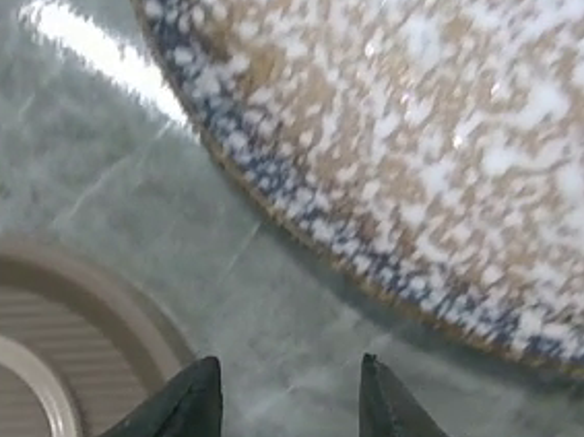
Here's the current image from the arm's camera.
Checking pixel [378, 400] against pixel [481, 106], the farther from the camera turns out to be pixel [481, 106].
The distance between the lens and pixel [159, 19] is 19.6 centimeters.
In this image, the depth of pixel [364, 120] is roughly 20.0 centimeters.
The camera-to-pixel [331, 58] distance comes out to 20.4 centimeters.
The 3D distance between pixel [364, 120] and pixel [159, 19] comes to 5.4 centimeters.
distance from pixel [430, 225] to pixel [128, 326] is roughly 7.4 centimeters
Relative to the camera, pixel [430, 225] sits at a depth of 19.3 centimeters.
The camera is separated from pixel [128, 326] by 18.6 centimeters.
